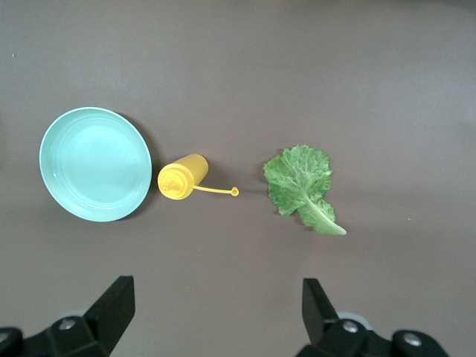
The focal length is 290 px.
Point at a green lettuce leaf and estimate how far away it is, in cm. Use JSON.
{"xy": [301, 187], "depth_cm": 48.4}
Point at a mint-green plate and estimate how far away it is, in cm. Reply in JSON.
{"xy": [95, 164], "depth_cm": 51.3}
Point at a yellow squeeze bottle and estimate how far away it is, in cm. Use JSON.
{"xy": [184, 178], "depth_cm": 36.2}
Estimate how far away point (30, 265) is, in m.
0.564
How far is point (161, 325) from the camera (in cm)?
57.5
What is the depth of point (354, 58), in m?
0.460
